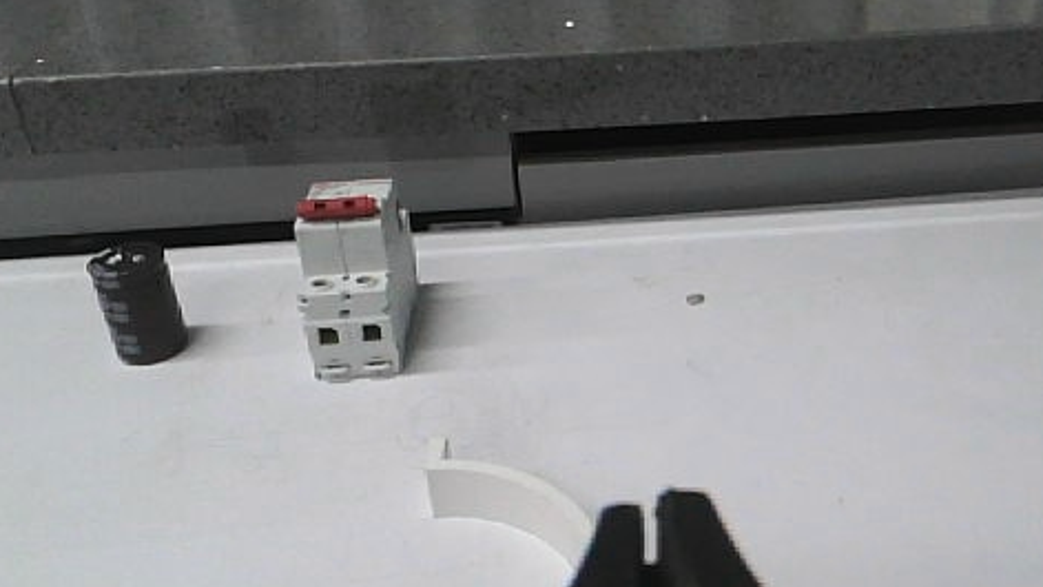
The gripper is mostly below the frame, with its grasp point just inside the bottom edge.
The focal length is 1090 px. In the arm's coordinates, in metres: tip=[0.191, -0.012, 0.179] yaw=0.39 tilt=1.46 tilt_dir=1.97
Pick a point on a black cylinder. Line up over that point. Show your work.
Black cylinder: pixel (140, 304)
Going straight down, the gripper lands: below the picture
Gap right in the picture ≈ -0.226 m
Gap up in the picture ≈ 0.321 m
Picture right, in the arm's axes = (cos(yaw), sin(yaw)) = (cos(0.39), sin(0.39)) = (0.925, 0.380)
Picture up, in the arm's axes = (-sin(yaw), cos(yaw)) = (-0.380, 0.925)
Move = gap right * picture right + gap up * picture up = -0.226 * (0.925, 0.380) + 0.321 * (-0.380, 0.925) = (-0.331, 0.211) m
Goal = tip + move = (0.191, -0.012) + (-0.331, 0.211) = (-0.140, 0.199) m
Length of the move = sqrt((-0.331)^2 + 0.211^2) = 0.393 m
Lined up to begin with (within 0.02 m)? 0.393 >= 0.02, so no
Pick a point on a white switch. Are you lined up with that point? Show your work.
White switch: pixel (353, 282)
Going straight down, the gripper lands: below the picture
Gap right in the picture ≈ -0.130 m
Gap up in the picture ≈ 0.307 m
Picture right, in the arm's axes = (cos(yaw), sin(yaw)) = (cos(0.39), sin(0.39)) = (0.925, 0.380)
Picture up, in the arm's axes = (-sin(yaw), cos(yaw)) = (-0.380, 0.925)
Move = gap right * picture right + gap up * picture up = -0.130 * (0.925, 0.380) + 0.307 * (-0.380, 0.925) = (-0.237, 0.235) m
Goal = tip + move = (0.191, -0.012) + (-0.237, 0.235) = (-0.046, 0.223) m
Length of the move = sqrt((-0.237)^2 + 0.235^2) = 0.334 m
Lined up (within 0.02 m)? 0.334 >= 0.02, so no
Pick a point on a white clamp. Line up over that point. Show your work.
White clamp: pixel (494, 501)
Going straight down, the gripper lands: below the picture
Gap right in the picture ≈ -0.063 m
Gap up in the picture ≈ 0.212 m
Picture right, in the arm's axes = (cos(yaw), sin(yaw)) = (cos(0.39), sin(0.39)) = (0.925, 0.380)
Picture up, in the arm's axes = (-sin(yaw), cos(yaw)) = (-0.380, 0.925)
Move = gap right * picture right + gap up * picture up = -0.063 * (0.925, 0.380) + 0.212 * (-0.380, 0.925) = (-0.139, 0.172) m
Goal = tip + move = (0.191, -0.012) + (-0.139, 0.172) = (0.052, 0.160) m
Length of the move = sqrt((-0.139)^2 + 0.172^2) = 0.221 m
Lined up to begin with (within 0.02 m)? 0.221 >= 0.02, so no
